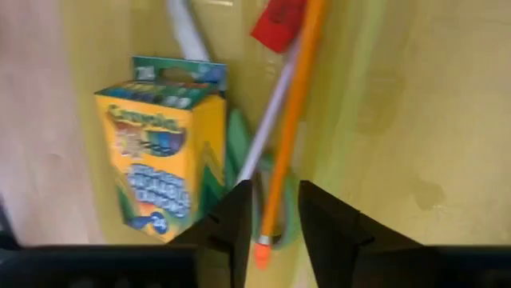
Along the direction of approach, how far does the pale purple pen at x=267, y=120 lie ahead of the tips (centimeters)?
6.8 cm.
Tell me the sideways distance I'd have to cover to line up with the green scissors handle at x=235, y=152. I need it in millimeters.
Left 22 mm.
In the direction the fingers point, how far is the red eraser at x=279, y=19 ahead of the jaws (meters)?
0.069 m.
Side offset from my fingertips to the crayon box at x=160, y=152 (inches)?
Left 2.7 in.
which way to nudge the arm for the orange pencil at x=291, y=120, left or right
Right.
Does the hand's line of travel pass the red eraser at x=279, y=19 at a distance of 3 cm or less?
No.
